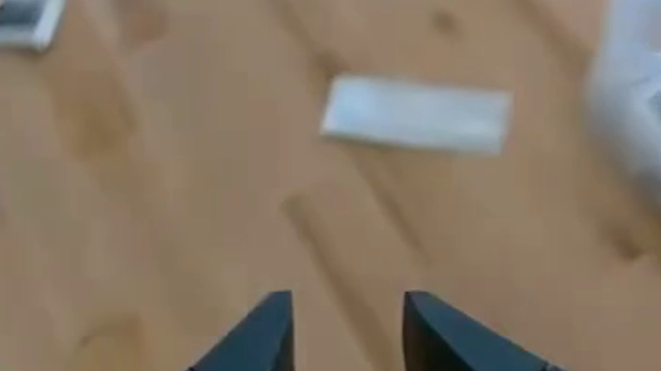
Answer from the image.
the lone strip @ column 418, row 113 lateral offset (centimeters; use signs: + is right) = 4.8
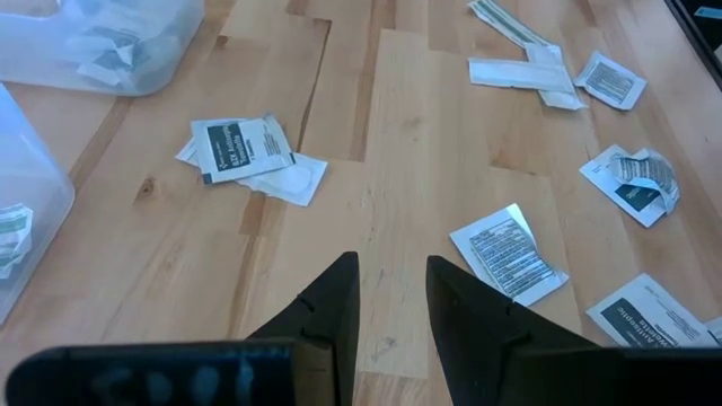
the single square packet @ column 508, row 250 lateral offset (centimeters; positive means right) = 7.6
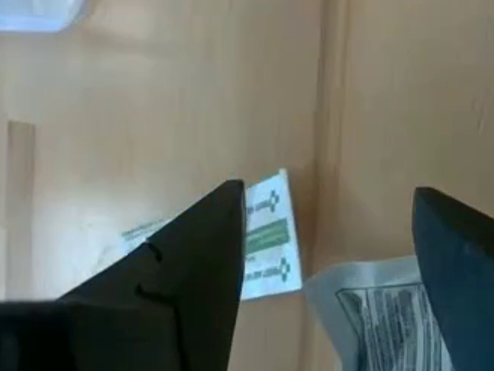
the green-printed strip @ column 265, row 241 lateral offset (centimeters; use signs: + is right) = -1.8
